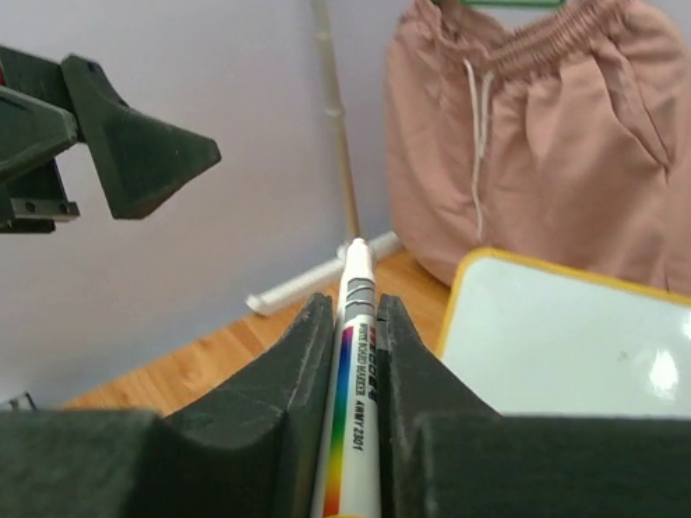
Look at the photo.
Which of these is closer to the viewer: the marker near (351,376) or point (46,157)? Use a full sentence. When the marker near (351,376) and point (46,157) are compared by distance to the camera, the closer is the marker near (351,376).
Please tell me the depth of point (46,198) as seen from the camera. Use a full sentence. Point (46,198) is at a depth of 30.9 cm.
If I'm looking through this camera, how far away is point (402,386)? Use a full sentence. From where the picture was taken, point (402,386) is about 9.1 cm away.
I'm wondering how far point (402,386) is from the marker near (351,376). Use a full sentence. The estimated distance from point (402,386) to the marker near (351,376) is 2.1 cm.
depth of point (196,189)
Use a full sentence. Point (196,189) sits 81.0 cm from the camera.
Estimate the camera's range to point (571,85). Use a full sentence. The distance between the lens and point (571,85) is 47.7 cm.
